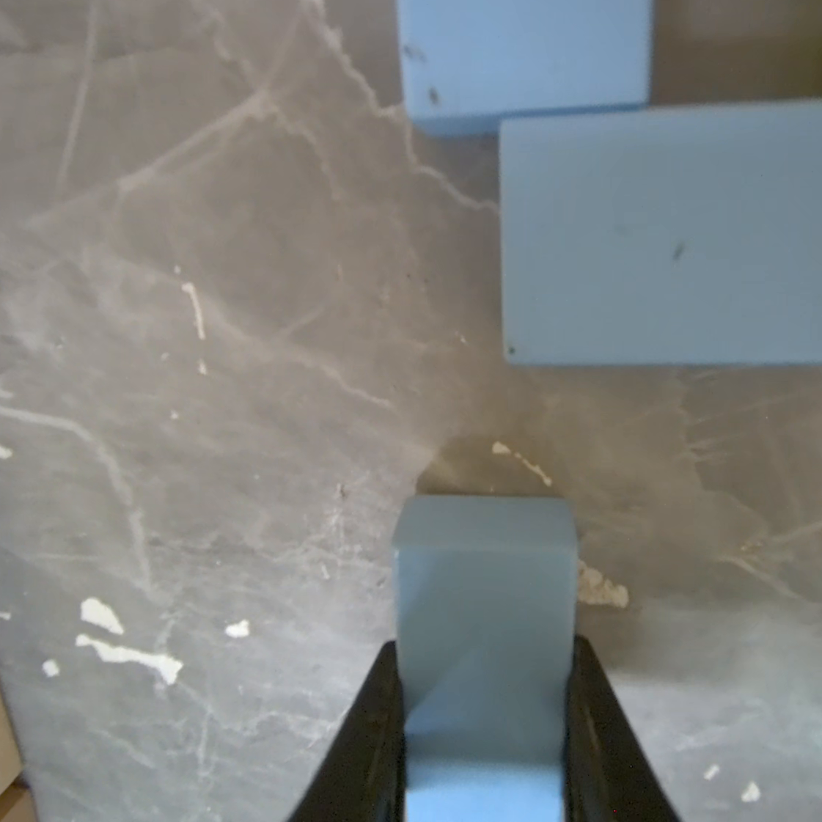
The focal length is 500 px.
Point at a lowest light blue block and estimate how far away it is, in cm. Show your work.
Location: (486, 554)
Endpoints: (398, 659), (571, 659)
Apparent size = 571 - 398 = 173 px
Real size ≈ 2.7 cm
Distance = focal length × real size / apparent size = 500 × 2.7 / 173 = 7.8 cm
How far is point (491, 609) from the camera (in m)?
0.075
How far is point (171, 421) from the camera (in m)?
0.089
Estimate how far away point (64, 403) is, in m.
0.089
